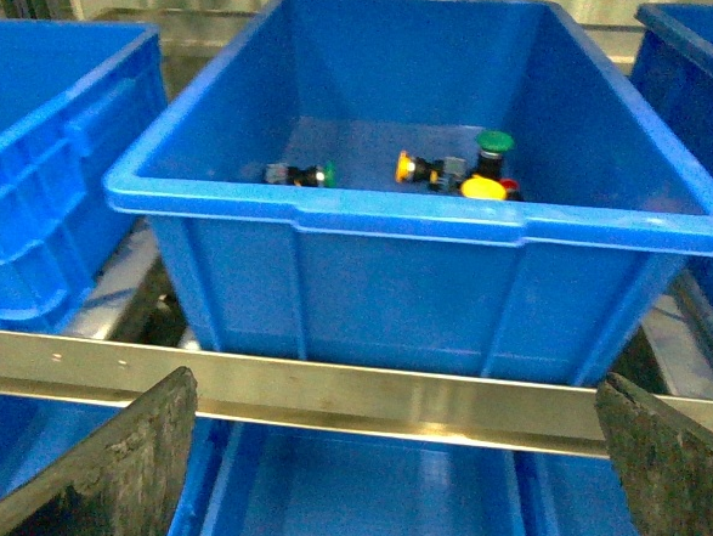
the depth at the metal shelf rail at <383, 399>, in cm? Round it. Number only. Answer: 35
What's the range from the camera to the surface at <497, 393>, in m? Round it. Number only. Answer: 0.33
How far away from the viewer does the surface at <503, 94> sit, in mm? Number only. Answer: 678
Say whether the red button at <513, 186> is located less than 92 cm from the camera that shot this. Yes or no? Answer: Yes
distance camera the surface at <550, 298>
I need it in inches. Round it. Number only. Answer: 12
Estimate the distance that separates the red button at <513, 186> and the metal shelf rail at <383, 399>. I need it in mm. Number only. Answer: 316
